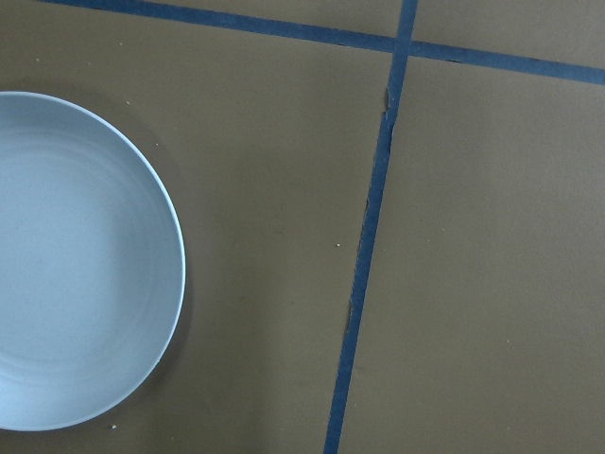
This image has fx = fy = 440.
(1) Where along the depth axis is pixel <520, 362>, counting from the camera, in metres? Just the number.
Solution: 0.310
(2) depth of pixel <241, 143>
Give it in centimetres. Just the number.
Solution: 30.5
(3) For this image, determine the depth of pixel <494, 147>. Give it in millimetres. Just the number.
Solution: 299
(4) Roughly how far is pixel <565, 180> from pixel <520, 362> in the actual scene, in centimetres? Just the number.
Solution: 13.1
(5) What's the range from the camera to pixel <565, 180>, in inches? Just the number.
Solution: 11.8
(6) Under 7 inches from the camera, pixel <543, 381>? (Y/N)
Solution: N
